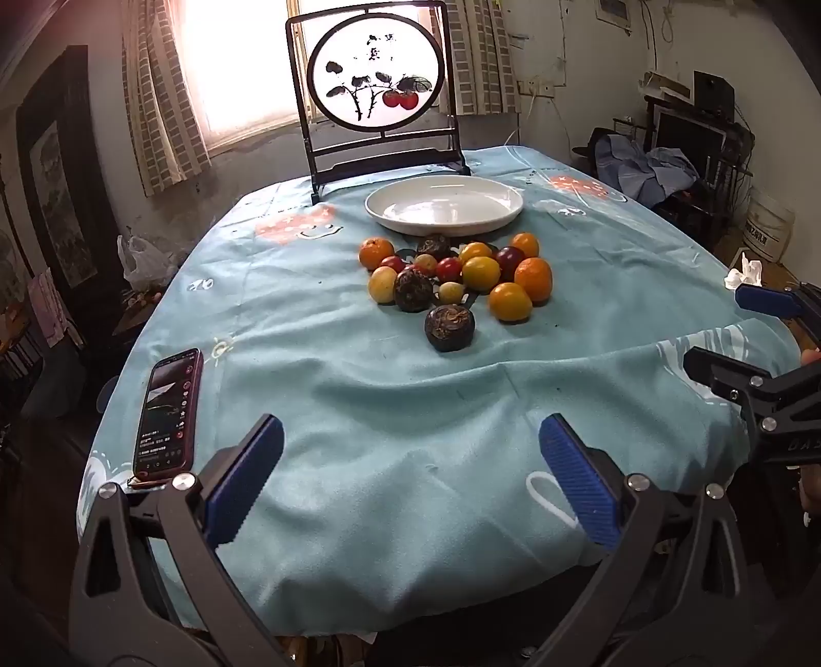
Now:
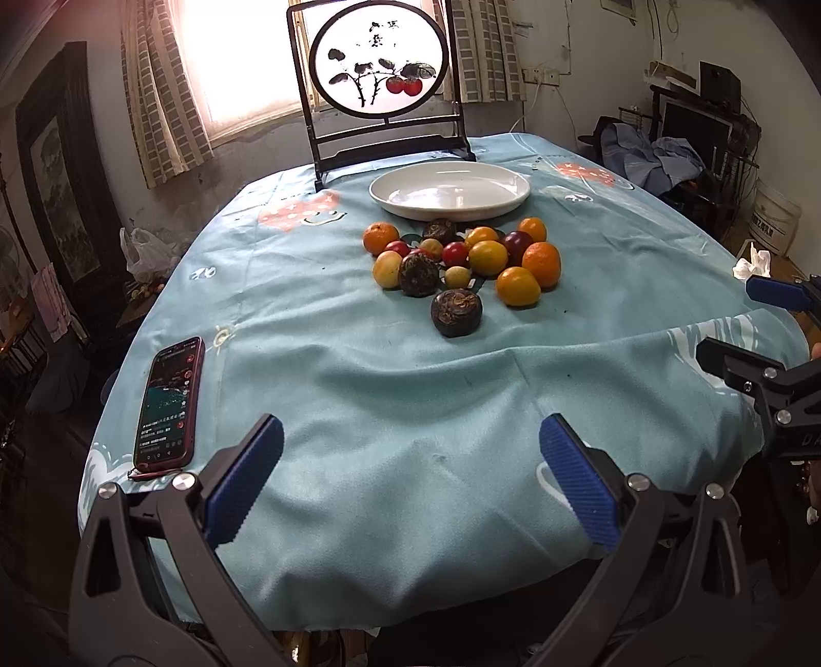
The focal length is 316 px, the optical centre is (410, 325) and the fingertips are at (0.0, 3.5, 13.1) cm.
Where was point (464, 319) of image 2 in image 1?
[456, 334]
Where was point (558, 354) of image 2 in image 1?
[548, 368]
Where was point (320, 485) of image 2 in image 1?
[317, 494]
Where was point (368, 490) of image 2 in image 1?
[363, 499]
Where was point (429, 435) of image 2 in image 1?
[423, 446]
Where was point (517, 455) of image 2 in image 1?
[508, 465]
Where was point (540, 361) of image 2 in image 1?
[530, 375]
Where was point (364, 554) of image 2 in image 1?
[360, 560]
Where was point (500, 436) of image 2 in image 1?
[490, 448]
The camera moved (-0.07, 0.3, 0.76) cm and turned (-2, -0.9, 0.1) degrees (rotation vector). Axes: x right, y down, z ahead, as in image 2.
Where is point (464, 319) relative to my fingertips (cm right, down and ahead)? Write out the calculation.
Same point in image 1: (456, 334)
Lens distortion: small
Corrected for the turn = (456, 334) rotated by (2, 0.9, -0.1) degrees = (461, 323)
Shift in y = 323 − 319 = 4 px, too small to triangulate
Depth by eye ≈ 26.0 cm
Right of the camera = (x − centre x) × depth ÷ focal length = (464 − 410) × 26.0 ÷ 316 = 4.4 cm
Down from the camera = (y − centre y) × depth ÷ focal length = (319 − 325) × 26.0 ÷ 316 = -0.5 cm
From the fingertips = (right, down, depth) − fingertips = (4.4, -0.5, 26.0) − (0.0, 3.5, 13.1) = (4.4, -4.0, 12.9) cm
Would closing now pinch that exact spot? no
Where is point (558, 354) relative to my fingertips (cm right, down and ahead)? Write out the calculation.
Same point in image 1: (548, 368)
Lens distortion: small
Corrected for the turn = (548, 368) rotated by (2, 0.9, -0.1) degrees = (553, 357)
Shift in x = 553 − 558 = -5 px, too small to triangulate
Depth by eye ≈ 20.7 cm
Right of the camera ≈ 10.5 cm
Down from the camera ≈ 2.0 cm
From the fingertips = (right, down, depth) − fingertips = (10.5, 2.0, 20.7) − (0.0, 3.5, 13.1) = (10.5, -1.5, 7.6) cm
Would closing now pinch that exact spot? no
